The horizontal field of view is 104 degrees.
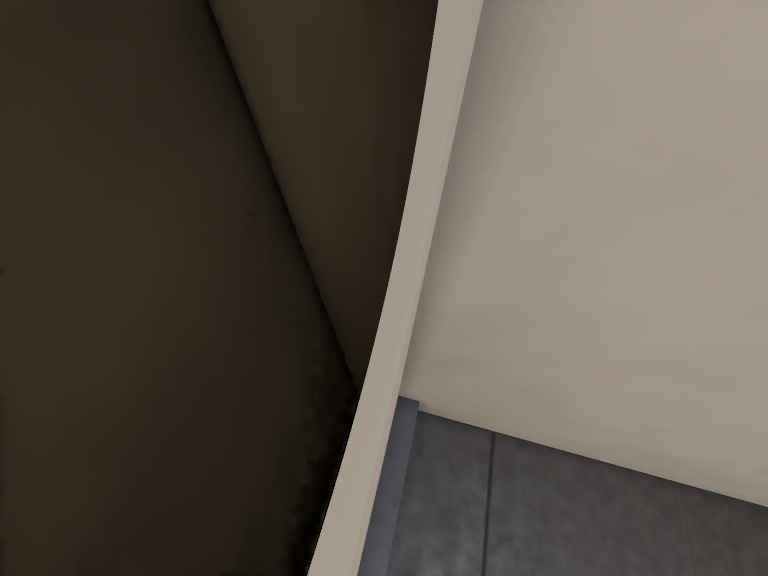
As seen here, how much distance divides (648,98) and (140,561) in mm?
426

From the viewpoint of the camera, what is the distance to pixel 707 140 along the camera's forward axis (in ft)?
0.520

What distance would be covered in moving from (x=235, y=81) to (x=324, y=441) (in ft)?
2.449

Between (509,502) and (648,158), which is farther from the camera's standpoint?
(509,502)

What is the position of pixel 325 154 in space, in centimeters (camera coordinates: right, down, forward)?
(-4.5, -10.2, 23.0)

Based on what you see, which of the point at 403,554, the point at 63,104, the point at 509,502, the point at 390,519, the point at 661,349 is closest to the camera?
the point at 63,104

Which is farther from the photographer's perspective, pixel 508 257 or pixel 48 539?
pixel 508 257

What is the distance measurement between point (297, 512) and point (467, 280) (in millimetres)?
633

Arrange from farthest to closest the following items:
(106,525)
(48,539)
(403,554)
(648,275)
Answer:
(403,554), (648,275), (106,525), (48,539)

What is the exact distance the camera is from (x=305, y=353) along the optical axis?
0.459 metres

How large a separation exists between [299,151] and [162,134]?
0.094 metres

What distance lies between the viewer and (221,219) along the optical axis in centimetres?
21.7

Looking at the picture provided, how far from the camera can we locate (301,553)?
2.520ft

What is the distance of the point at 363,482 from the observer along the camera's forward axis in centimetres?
4.6

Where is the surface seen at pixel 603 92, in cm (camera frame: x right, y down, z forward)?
(11.1, -9.9, 15.2)

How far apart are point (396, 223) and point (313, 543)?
3.486ft

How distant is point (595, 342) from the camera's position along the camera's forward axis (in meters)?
0.363

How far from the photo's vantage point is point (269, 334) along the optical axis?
1.082ft

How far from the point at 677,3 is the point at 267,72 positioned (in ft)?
0.668

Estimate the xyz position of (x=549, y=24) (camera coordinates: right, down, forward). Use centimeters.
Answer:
(7.5, -12.0, 13.6)

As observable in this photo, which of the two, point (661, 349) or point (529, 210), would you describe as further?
point (661, 349)

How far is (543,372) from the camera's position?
1.589 feet

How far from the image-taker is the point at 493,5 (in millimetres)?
136
